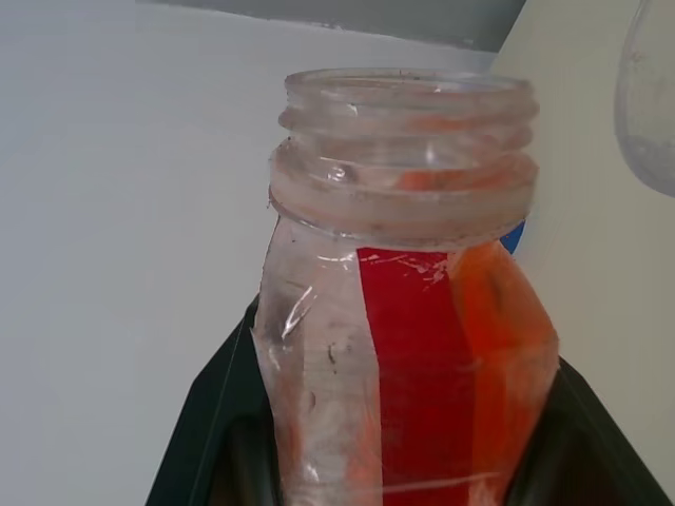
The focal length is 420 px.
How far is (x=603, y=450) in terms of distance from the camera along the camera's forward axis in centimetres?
6.2

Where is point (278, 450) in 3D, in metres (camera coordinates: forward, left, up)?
(0.066, 0.010, -0.031)

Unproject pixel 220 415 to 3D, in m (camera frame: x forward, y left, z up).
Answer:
(0.062, 0.018, -0.024)

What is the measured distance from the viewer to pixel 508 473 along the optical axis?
6.6 cm

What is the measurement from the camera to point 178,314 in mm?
520

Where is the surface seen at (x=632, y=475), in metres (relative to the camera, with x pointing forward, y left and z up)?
(0.060, -0.042, -0.032)

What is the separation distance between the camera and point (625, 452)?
62mm

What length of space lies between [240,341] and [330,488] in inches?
1.10

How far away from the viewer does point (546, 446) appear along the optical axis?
0.067 m

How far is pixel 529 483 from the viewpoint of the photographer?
0.218 feet

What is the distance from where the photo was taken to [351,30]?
2.413ft

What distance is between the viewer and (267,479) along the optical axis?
0.064 metres

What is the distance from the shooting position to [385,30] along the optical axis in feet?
2.391
